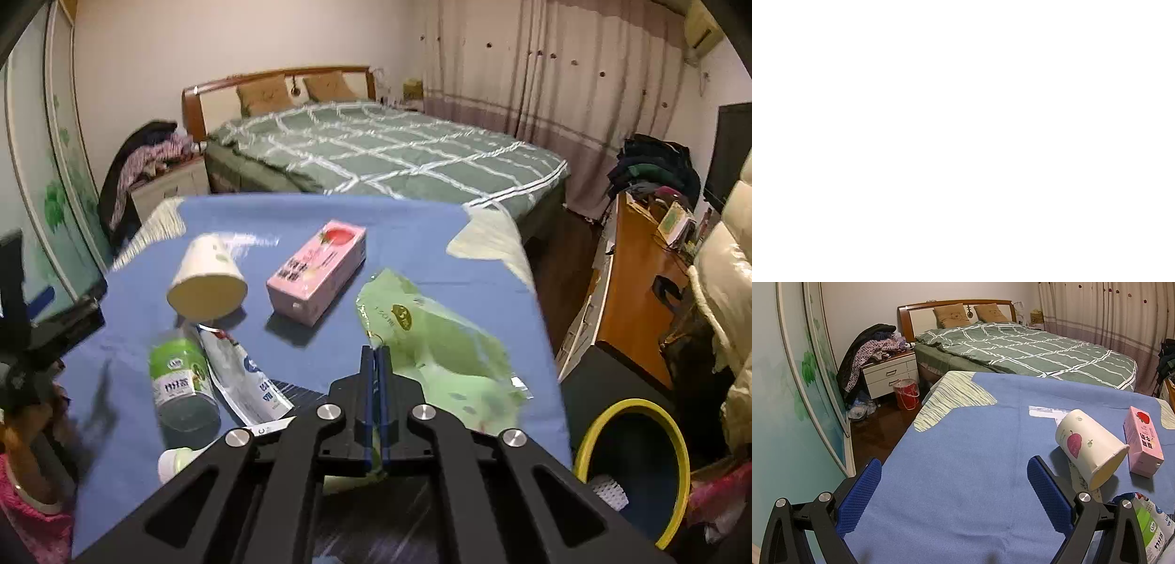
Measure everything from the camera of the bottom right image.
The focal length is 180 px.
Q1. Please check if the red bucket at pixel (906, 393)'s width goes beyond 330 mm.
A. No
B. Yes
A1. A

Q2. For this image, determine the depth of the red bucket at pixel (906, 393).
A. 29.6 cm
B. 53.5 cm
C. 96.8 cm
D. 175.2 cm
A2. D

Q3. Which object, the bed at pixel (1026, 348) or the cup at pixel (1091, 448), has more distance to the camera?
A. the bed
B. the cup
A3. A

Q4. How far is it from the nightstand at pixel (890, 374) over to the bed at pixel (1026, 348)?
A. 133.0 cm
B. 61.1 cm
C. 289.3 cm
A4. A

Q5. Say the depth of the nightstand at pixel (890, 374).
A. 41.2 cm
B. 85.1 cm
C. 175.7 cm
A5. C

